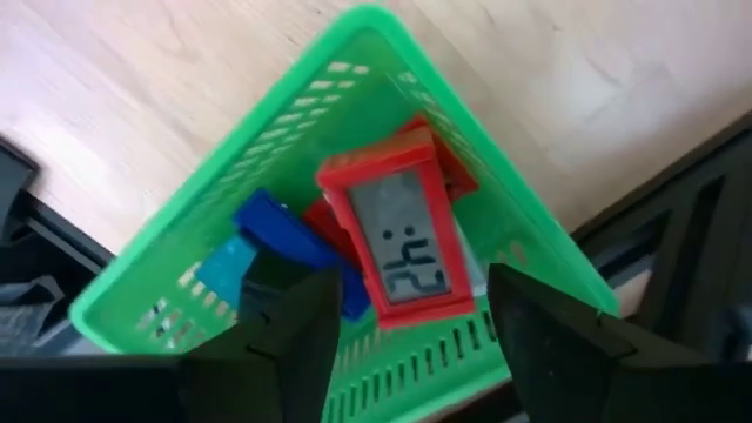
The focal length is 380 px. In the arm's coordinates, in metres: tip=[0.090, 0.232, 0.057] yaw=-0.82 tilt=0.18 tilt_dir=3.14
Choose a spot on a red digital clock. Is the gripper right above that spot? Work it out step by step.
Red digital clock: at (400, 240)
Spot straight below the gripper: (419, 235)
Error right in the image ~ -0.006 m
Error up in the image ~ -0.002 m
Image right, in the arm's axes = (cos(yaw), sin(yaw)) = (cos(-0.82), sin(-0.82)) = (0.682, -0.731)
Image up, in the arm's axes = (-sin(yaw), cos(yaw)) = (0.731, 0.682)
Move = error right * image right + error up * image up = -0.006 * (0.682, -0.731) + (-0.002) * (0.731, 0.682) = (-0.006, 0.003) m
Goal = tip + move = (0.090, 0.232) + (-0.006, 0.003) = (0.084, 0.235) m
Length of the move = sqrt((-0.006)**2 + 0.003**2) = 0.007 m
Lined up (within 0.02 m)? 0.007 < 0.02, so yes
